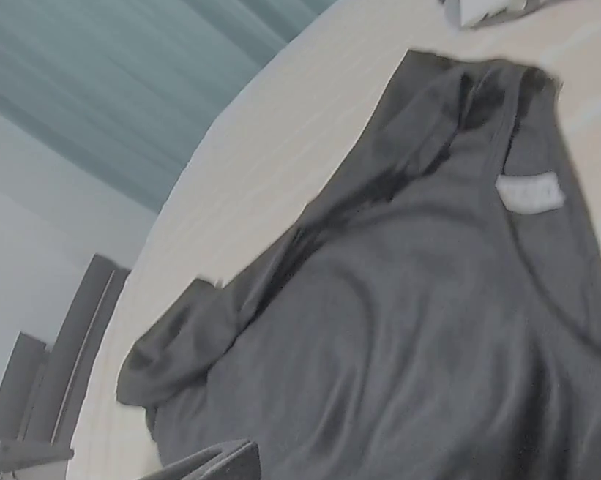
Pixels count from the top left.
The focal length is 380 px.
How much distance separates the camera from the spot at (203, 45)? 171.7 cm
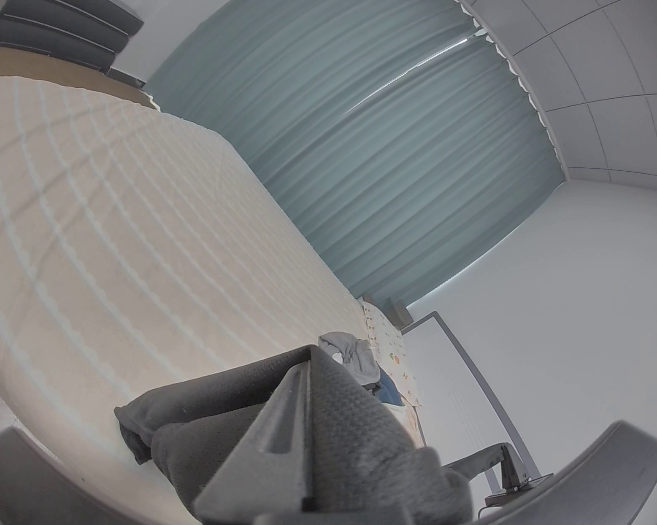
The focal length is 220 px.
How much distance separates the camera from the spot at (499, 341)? 110.1 cm
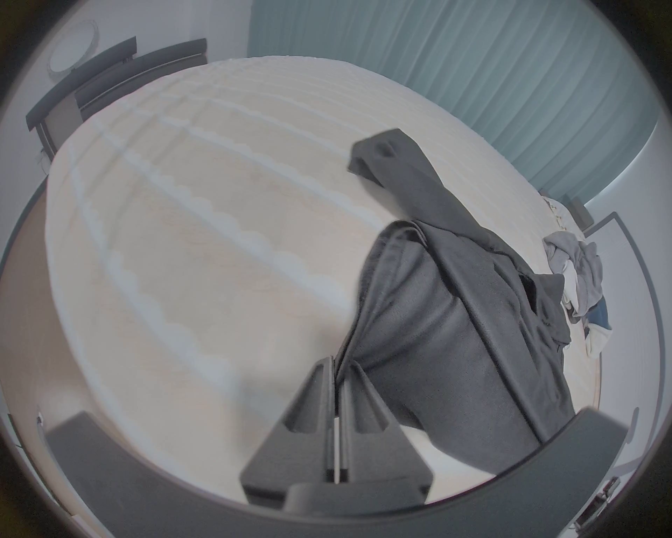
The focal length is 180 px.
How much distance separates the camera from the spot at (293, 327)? 9.9 cm
